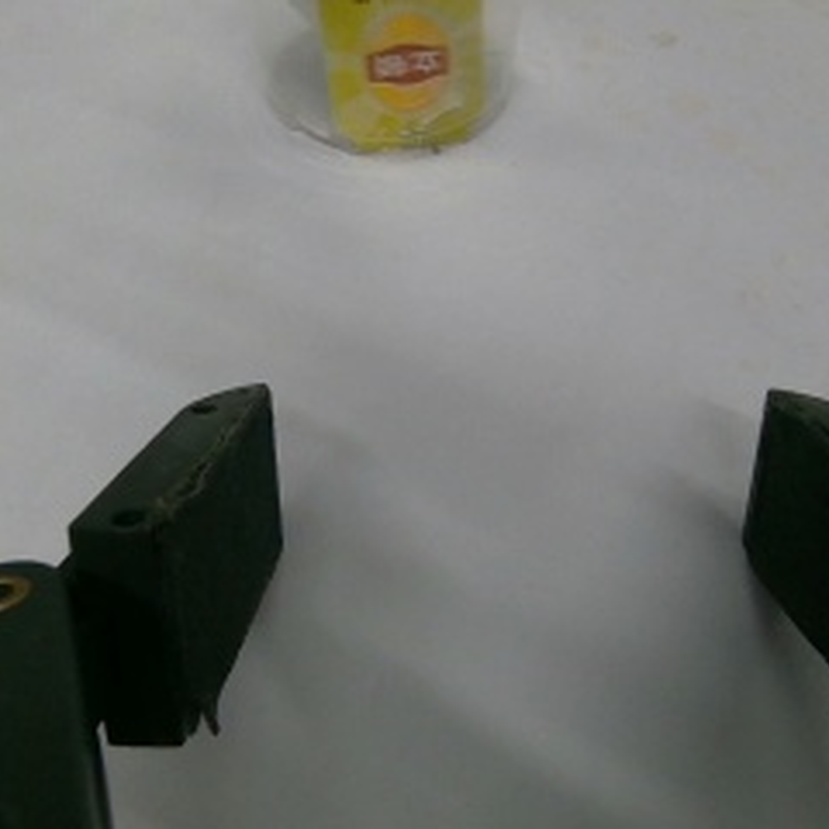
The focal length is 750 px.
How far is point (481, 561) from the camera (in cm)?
10.3
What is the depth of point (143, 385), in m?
0.116
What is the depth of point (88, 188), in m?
0.136
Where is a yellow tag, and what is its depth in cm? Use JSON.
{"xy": [405, 43], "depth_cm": 12.9}
